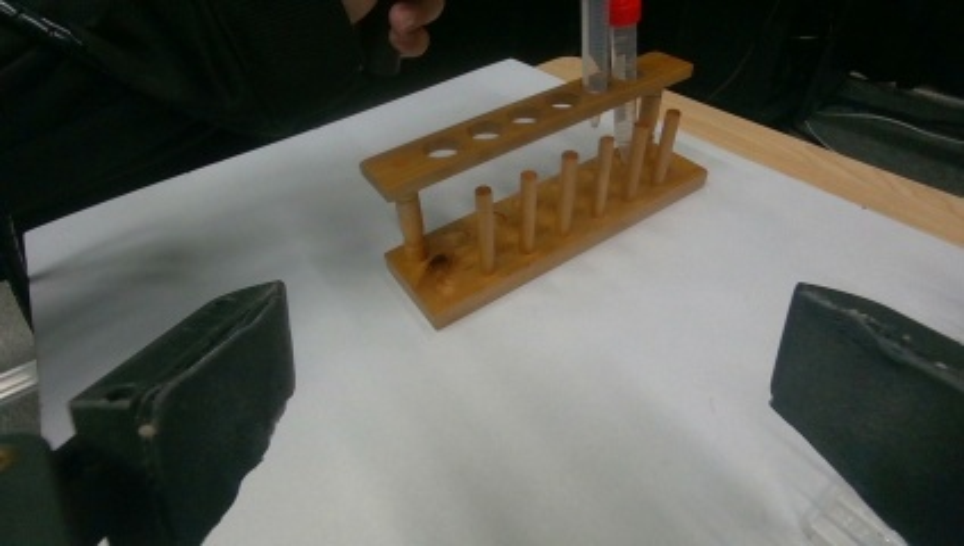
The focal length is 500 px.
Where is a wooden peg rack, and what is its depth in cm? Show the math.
Pixel: (455, 267)
Edges: (404, 243), (673, 139)
Apparent size = sqrt((673 - 404)^2 + (243 - 139)^2) = 288 px
Actual size ≈ 19.3 cm
Distance = focal length * actual size / apparent size = 500 * 19.3 / 288 = 33.5 cm
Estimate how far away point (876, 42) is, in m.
1.689
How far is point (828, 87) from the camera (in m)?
1.510
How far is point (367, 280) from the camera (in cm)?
32.9
